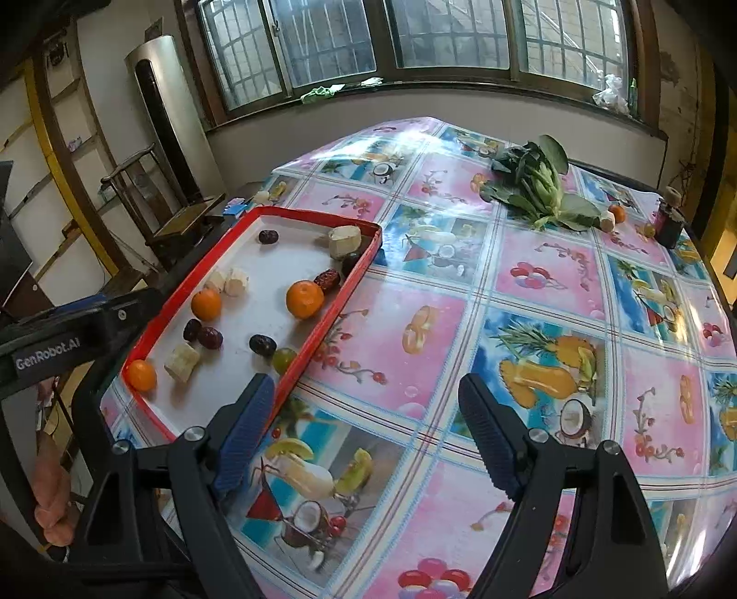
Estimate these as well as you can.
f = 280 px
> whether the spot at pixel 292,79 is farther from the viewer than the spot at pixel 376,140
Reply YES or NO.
YES
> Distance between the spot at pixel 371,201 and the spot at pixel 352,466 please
Roughly 31.9 cm in a straight line.
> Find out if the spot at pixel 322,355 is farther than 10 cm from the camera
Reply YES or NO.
YES
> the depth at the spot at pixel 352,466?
I'd estimate 16.8 cm.
